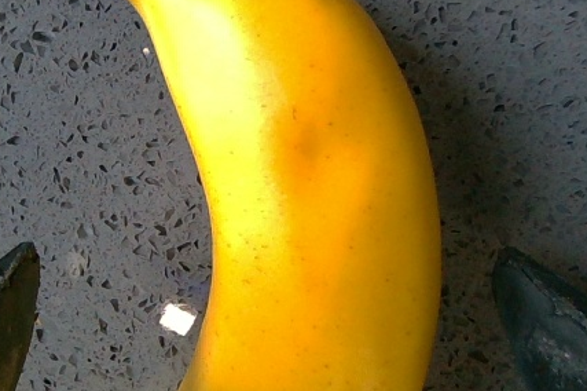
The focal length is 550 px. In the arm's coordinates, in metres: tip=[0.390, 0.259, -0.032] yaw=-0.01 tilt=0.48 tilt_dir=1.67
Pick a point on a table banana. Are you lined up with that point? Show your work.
Table banana: pixel (296, 108)
Where the gripper would land: (264, 261)
Offset right in the image: about 0.004 m
Offset up in the image: about 0.028 m
Image right, in the arm's axes = (cos(yaw), sin(yaw)) = (cos(-0.01), sin(-0.01)) = (1.000, -0.010)
Image up, in the arm's axes = (-sin(yaw), cos(yaw)) = (0.010, 1.000)
Move = offset right * image right + offset up * image up = 0.004 * (1.000, -0.010) + 0.028 * (0.010, 1.000) = (0.004, 0.028) m
Goal = tip + move = (0.390, 0.259) + (0.004, 0.028) = (0.394, 0.287) m
Length of the move = sqrt(0.004^2 + 0.028^2) = 0.028 m
Lined up (within 0.02 m)? 0.028 >= 0.02, so no
